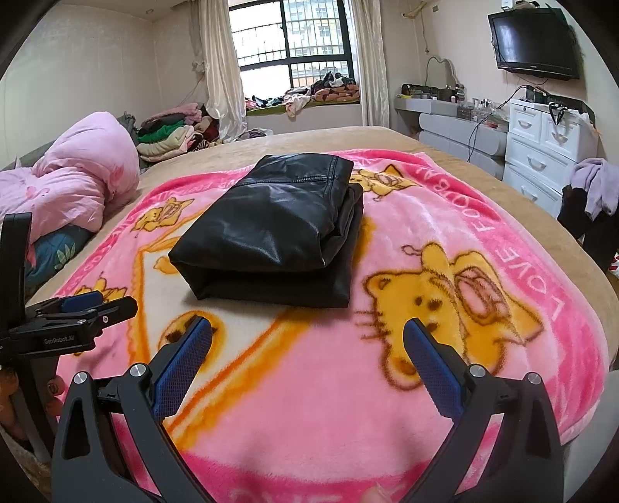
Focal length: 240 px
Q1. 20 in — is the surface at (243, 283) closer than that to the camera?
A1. Yes.

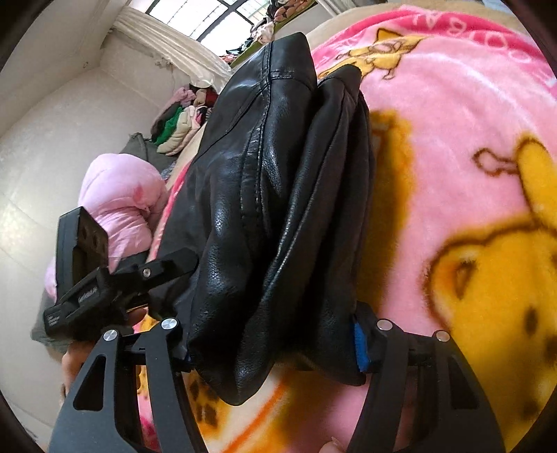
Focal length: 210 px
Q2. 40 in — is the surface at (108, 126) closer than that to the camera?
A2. No.

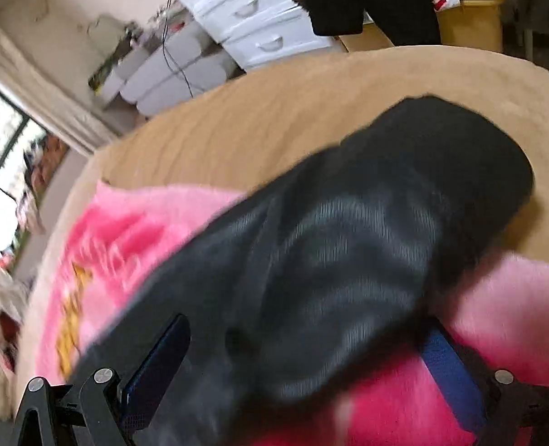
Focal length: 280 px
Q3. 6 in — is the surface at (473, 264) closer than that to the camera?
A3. Yes.

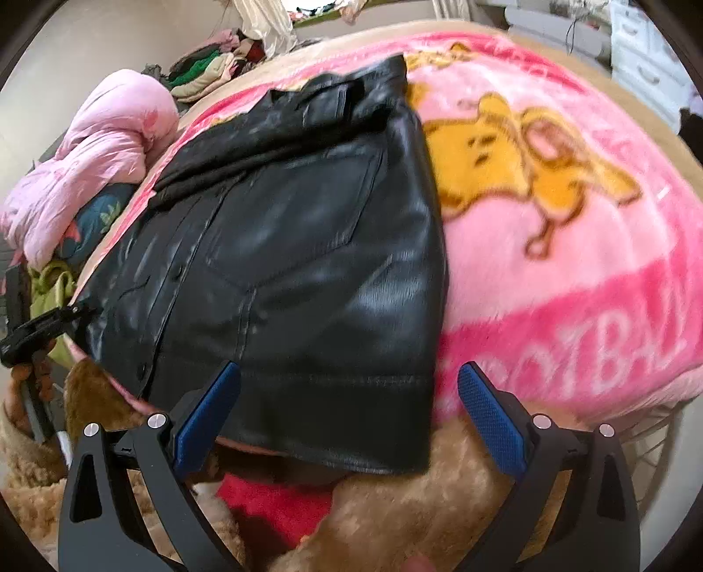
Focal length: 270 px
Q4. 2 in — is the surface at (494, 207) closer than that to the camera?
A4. No.

